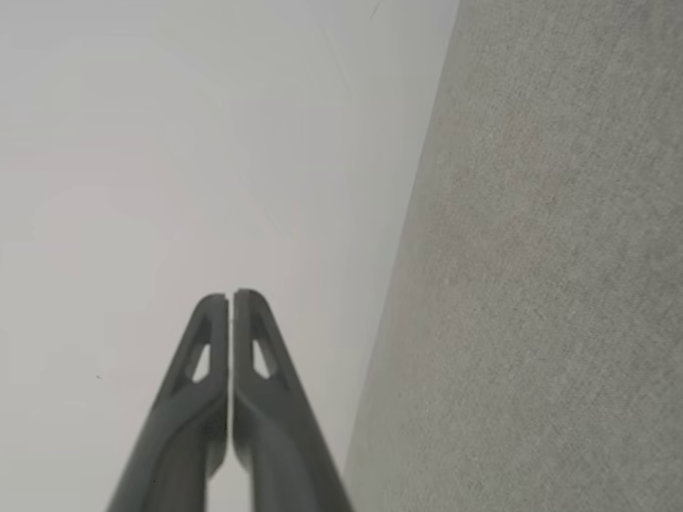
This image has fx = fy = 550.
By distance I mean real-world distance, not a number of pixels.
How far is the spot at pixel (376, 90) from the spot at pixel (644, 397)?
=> 0.408 meters
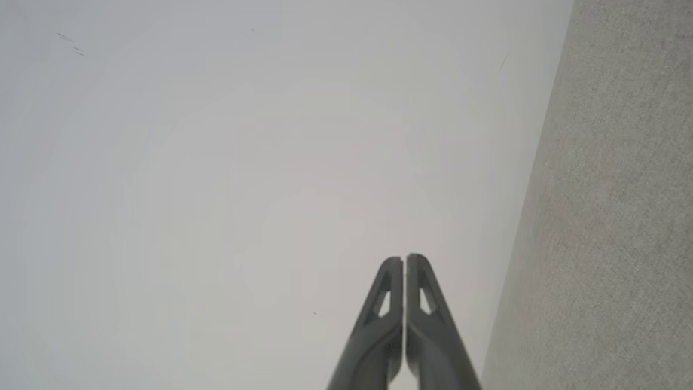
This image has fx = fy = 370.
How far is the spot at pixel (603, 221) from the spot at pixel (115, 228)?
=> 0.676 meters
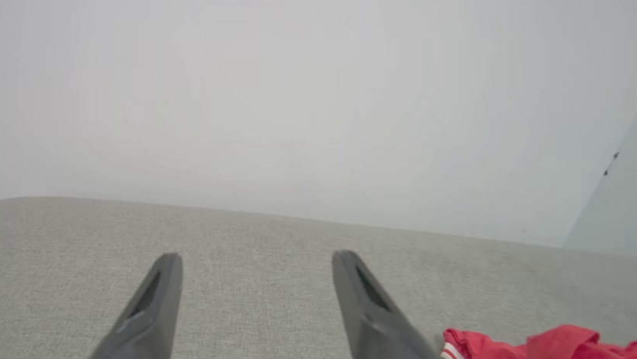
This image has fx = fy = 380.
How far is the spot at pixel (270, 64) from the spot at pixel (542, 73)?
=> 0.444 meters
